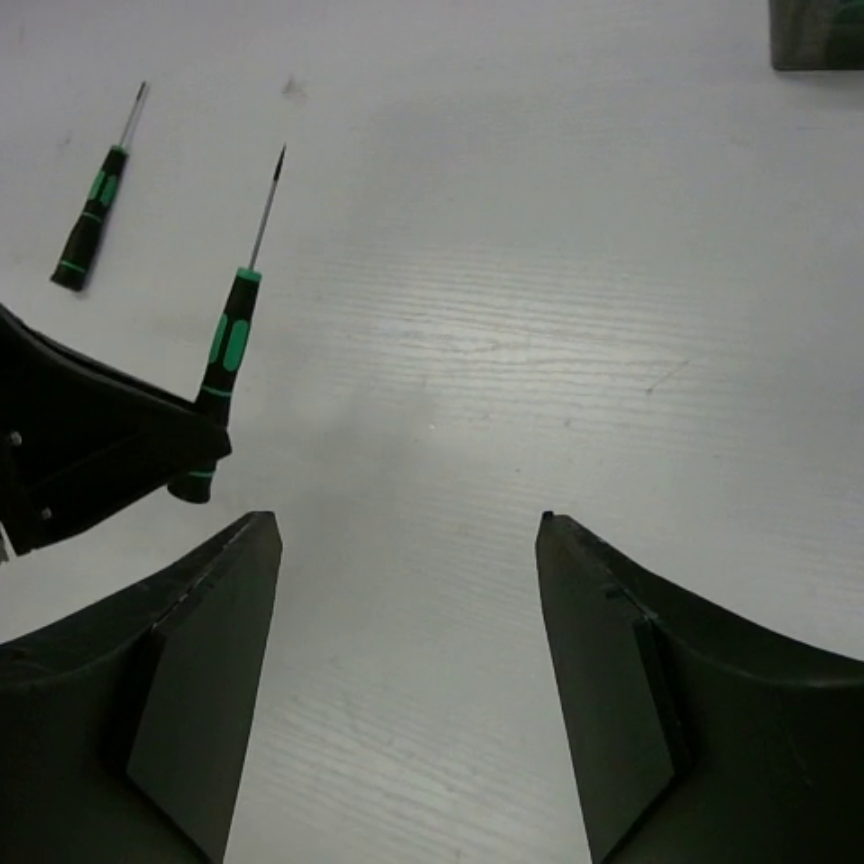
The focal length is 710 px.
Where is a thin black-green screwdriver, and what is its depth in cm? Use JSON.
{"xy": [76, 261], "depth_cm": 44.6}
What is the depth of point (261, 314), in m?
0.38
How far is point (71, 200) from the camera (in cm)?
47.5
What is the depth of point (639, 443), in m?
0.28
